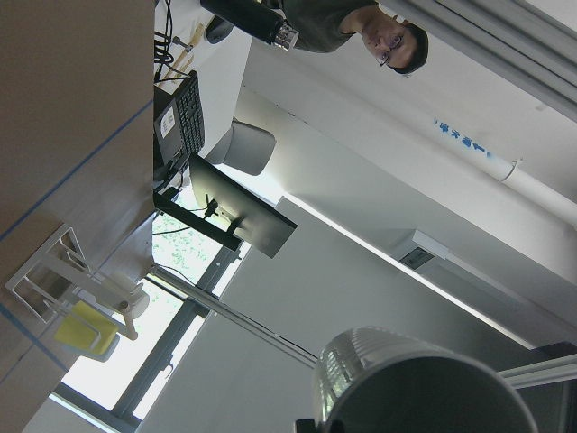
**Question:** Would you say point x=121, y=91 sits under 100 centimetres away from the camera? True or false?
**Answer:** True.

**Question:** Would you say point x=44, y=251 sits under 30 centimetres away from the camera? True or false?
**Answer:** False.

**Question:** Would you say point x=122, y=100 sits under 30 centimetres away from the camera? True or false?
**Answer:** False.

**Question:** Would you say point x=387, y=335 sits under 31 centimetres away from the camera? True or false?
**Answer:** True.

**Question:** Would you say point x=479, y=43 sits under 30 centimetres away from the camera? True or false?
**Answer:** False.

